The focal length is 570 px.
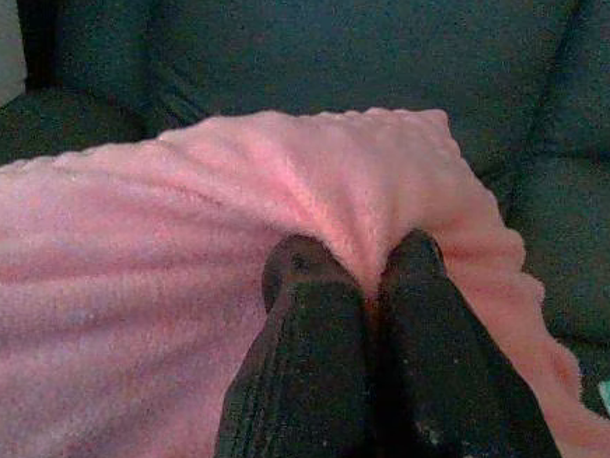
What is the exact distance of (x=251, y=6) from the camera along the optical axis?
2.111 feet

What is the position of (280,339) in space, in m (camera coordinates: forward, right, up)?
(0.068, -0.003, -0.013)

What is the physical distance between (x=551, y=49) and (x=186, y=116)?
0.45 m

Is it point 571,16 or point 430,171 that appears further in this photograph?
point 571,16

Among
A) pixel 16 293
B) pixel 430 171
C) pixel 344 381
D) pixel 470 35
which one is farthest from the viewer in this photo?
pixel 470 35

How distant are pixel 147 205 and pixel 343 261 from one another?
0.04 m

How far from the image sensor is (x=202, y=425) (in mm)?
93

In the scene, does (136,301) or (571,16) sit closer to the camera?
(136,301)

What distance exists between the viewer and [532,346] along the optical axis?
0.12m

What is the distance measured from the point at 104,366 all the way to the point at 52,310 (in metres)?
0.01

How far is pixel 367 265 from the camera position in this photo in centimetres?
8.7

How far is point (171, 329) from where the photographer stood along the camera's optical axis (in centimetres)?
10.1

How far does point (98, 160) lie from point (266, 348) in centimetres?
7.7

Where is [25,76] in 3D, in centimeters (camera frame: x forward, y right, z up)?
(76.7, -38.1, 20.8)

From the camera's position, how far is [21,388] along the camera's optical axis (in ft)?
0.29

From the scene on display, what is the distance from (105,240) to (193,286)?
0.063ft

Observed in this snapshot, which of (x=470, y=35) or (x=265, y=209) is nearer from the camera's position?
(x=265, y=209)

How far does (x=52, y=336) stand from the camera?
0.308 feet

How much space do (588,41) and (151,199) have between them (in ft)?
2.22

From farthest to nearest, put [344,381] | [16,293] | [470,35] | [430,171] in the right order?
[470,35] > [430,171] > [16,293] > [344,381]

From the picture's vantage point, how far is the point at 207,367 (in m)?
0.10

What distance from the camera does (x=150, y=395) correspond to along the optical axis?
0.09 meters

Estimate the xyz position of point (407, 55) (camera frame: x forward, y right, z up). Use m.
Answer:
(0.637, 0.117, 0.197)
